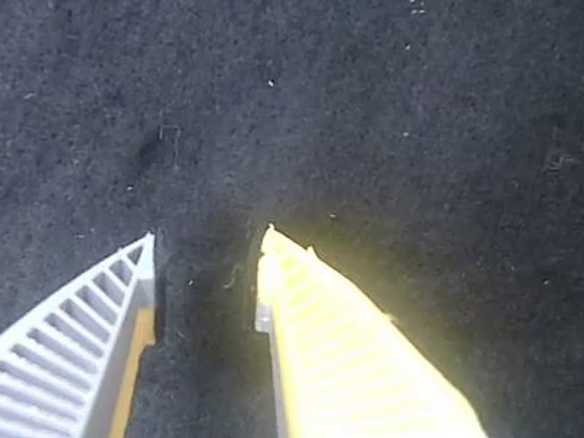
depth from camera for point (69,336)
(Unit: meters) It's 0.10 m away.
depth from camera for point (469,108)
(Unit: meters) It's 0.14 m away.
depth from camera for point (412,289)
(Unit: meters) It's 0.14 m away.
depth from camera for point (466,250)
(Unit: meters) It's 0.14 m away.
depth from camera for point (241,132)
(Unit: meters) It's 0.14 m away.
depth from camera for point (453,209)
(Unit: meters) It's 0.14 m away.
